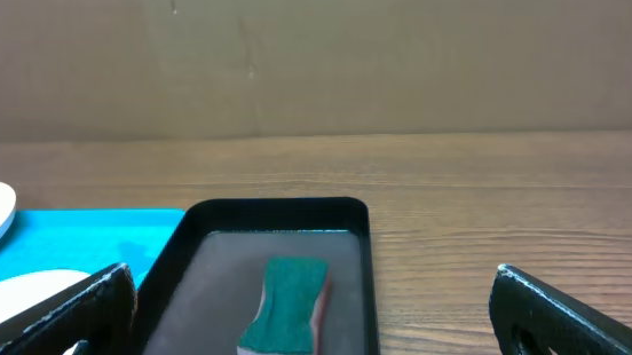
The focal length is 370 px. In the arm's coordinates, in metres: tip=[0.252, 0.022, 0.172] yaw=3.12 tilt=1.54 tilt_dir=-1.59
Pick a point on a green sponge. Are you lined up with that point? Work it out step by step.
Green sponge: at (282, 332)
Spot straight below the gripper: below the picture
Offset right in the picture ≈ -0.032 m
Offset up in the picture ≈ 0.108 m
Picture right, in the arm's axes = (cos(yaw), sin(yaw)) = (cos(3.12), sin(3.12)) = (-1.000, 0.022)
Picture up, in the arm's axes = (-sin(yaw), cos(yaw)) = (-0.022, -1.000)
Move = offset right × picture right + offset up × picture up = -0.032 × (-1.000, 0.022) + 0.108 × (-0.022, -1.000) = (0.030, -0.109) m
Goal = tip + move = (0.252, 0.022) + (0.030, -0.109) = (0.282, -0.087) m
Distance to move = √(0.030² + (-0.109)²) = 0.113 m
Lined up (within 0.02 m)? 0.113 ≥ 0.02, so no
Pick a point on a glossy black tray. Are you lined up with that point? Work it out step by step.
Glossy black tray: at (203, 284)
Spot straight below the gripper: below the picture
Offset right in the picture ≈ -0.114 m
Offset up in the picture ≈ 0.182 m
Picture right, in the arm's axes = (cos(yaw), sin(yaw)) = (cos(3.12), sin(3.12)) = (-1.000, 0.022)
Picture up, in the arm's axes = (-sin(yaw), cos(yaw)) = (-0.022, -1.000)
Move = offset right × picture right + offset up × picture up = -0.114 × (-1.000, 0.022) + 0.182 × (-0.022, -1.000) = (0.110, -0.185) m
Goal = tip + move = (0.252, 0.022) + (0.110, -0.185) = (0.362, -0.163) m
Distance to move = √(0.110² + (-0.185)²) = 0.215 m
Lined up (within 0.02 m)? 0.215 ≥ 0.02, so no
